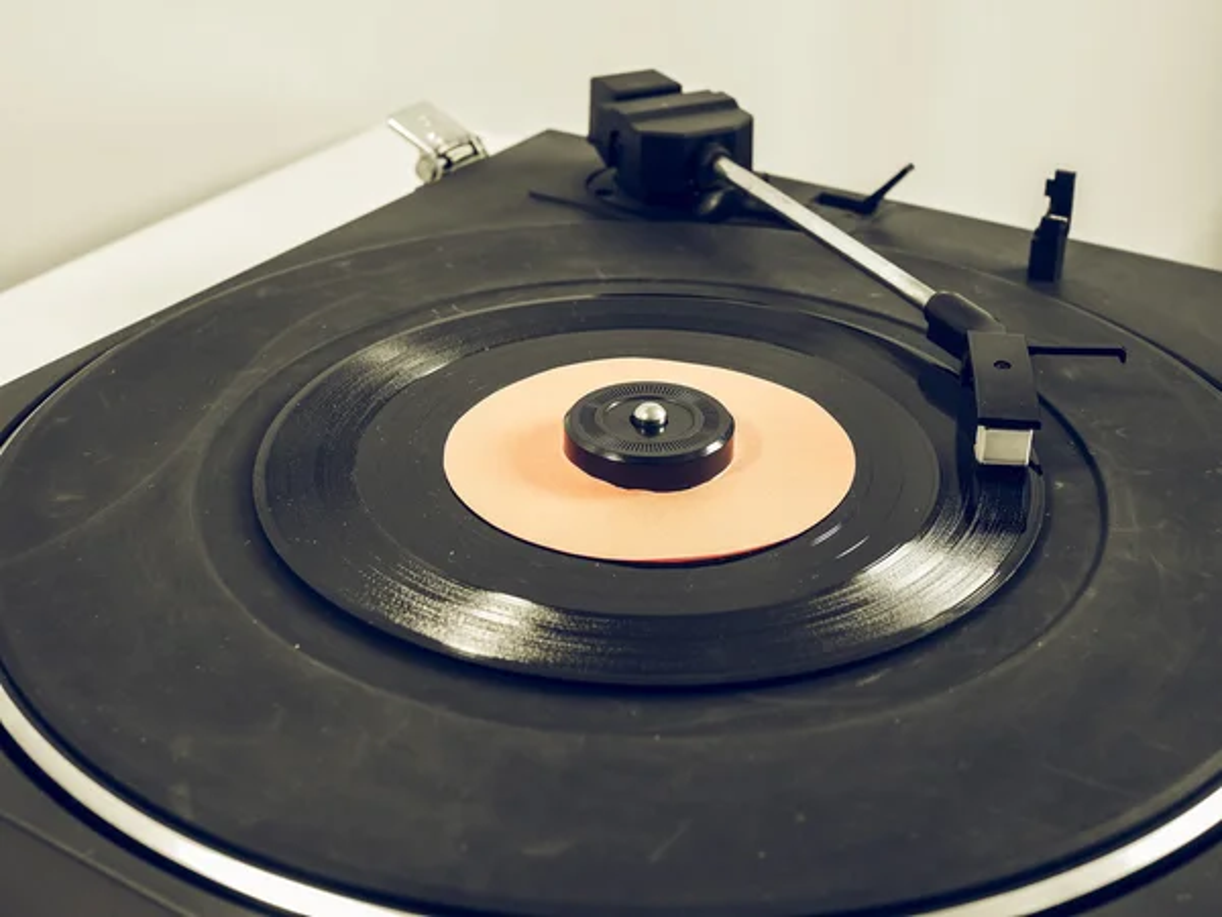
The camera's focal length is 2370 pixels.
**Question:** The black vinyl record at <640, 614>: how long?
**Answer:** 168mm

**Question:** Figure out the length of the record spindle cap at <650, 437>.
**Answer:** 38mm

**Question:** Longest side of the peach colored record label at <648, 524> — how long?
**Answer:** 92mm

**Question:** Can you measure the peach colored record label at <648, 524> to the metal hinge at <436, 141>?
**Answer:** 232mm

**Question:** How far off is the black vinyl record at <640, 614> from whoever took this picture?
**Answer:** 482mm

